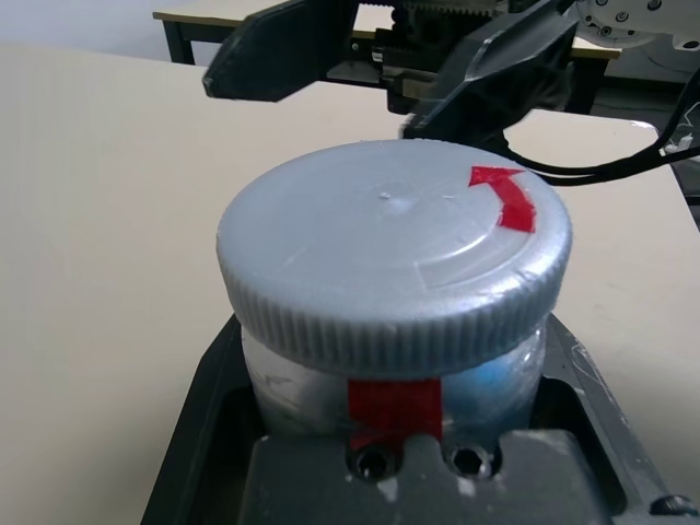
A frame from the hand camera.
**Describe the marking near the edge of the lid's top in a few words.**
a curved red arrow

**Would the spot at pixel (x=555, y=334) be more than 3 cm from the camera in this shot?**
yes

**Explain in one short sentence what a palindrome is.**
A palindrome is a word or phrase that reads the same forwards and backwards.

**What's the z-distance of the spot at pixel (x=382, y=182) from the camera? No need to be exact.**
8 cm

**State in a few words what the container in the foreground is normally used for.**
storing things

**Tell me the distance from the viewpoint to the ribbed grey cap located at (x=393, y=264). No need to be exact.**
6 cm

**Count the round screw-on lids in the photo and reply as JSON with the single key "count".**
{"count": 1}

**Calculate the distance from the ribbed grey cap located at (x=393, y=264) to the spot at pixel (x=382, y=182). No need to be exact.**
2 cm

